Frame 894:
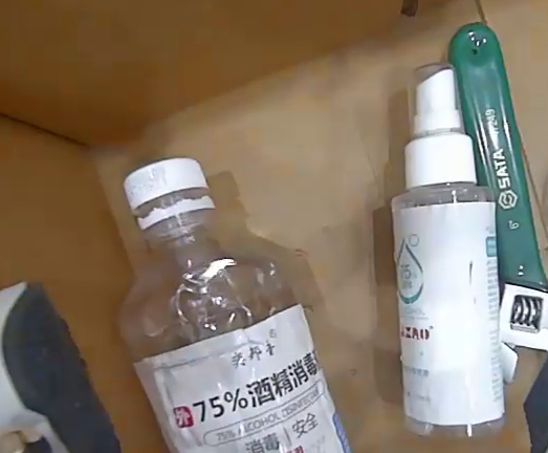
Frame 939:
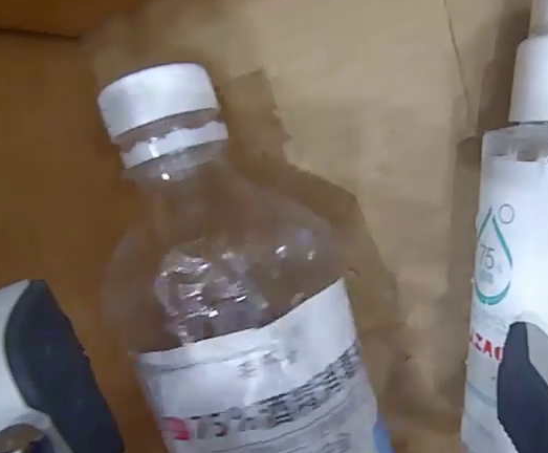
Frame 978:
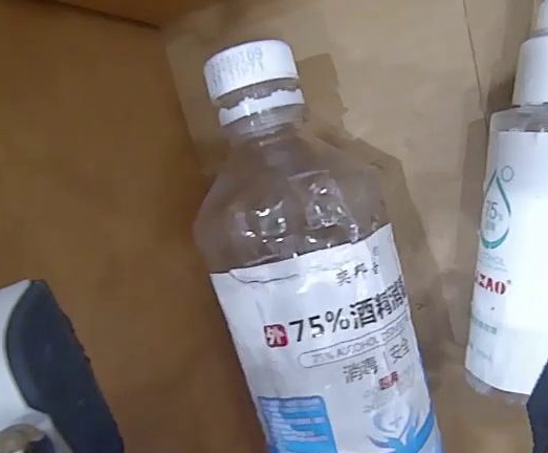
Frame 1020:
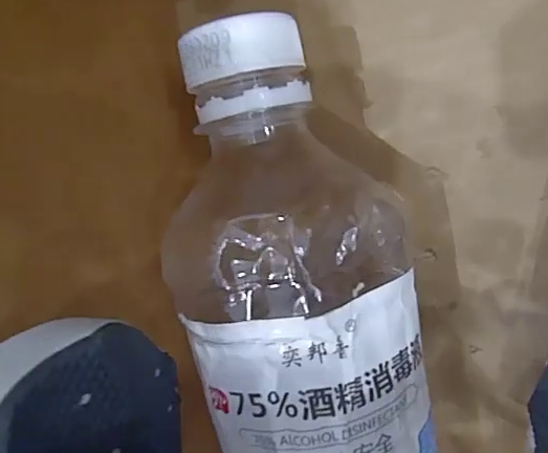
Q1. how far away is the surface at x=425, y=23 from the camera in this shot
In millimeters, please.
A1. Approximately 141 mm

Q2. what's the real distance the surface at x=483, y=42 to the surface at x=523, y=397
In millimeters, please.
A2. Approximately 109 mm

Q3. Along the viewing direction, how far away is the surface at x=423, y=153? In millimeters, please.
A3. Approximately 151 mm

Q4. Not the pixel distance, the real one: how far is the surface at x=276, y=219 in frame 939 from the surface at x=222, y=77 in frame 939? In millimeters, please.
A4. Approximately 61 mm

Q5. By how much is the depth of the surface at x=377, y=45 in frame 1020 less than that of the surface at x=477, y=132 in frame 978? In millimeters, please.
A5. 33 mm

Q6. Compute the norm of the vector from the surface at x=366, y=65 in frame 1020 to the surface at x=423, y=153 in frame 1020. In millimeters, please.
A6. Approximately 31 mm

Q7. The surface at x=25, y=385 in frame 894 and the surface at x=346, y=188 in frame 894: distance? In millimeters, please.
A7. Approximately 204 mm

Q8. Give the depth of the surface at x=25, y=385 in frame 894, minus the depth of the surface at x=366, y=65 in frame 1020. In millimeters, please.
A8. -67 mm

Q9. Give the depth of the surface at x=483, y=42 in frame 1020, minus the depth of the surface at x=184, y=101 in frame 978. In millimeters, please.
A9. -89 mm

